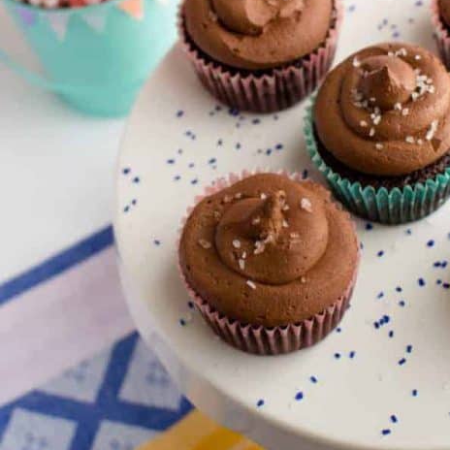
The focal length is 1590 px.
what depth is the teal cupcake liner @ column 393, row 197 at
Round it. 63 cm
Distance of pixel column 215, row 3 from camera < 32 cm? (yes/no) no
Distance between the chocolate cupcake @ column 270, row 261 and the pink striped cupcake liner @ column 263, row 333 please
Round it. 3 cm
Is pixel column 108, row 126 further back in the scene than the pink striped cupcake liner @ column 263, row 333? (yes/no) yes
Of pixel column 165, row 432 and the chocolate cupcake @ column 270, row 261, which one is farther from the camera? pixel column 165, row 432
